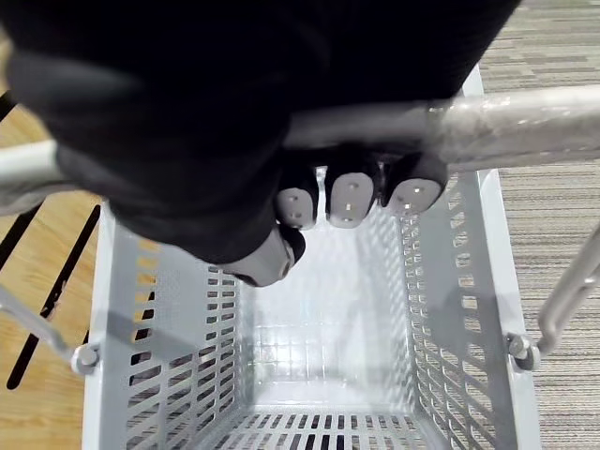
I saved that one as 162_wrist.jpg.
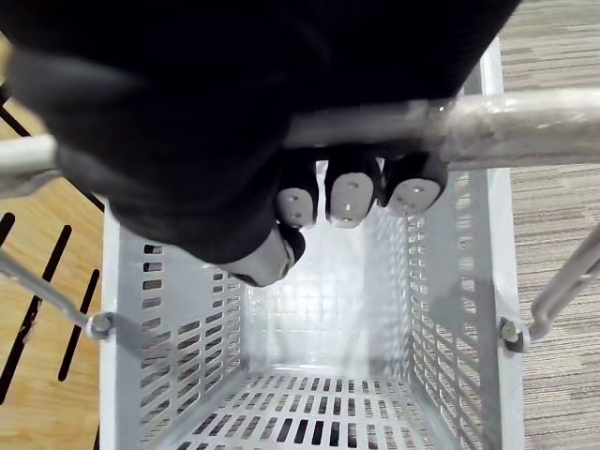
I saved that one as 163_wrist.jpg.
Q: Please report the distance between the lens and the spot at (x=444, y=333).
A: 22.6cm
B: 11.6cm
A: A
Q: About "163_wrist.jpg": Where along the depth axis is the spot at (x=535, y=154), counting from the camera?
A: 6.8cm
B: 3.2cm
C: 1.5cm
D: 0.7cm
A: A
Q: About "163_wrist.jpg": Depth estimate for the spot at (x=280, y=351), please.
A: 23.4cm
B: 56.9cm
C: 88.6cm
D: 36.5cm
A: D
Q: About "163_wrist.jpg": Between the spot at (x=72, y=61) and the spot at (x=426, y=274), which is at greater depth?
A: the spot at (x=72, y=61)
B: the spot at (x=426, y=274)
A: B
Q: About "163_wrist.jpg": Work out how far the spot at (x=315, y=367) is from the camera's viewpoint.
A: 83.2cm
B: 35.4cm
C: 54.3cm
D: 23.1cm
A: B
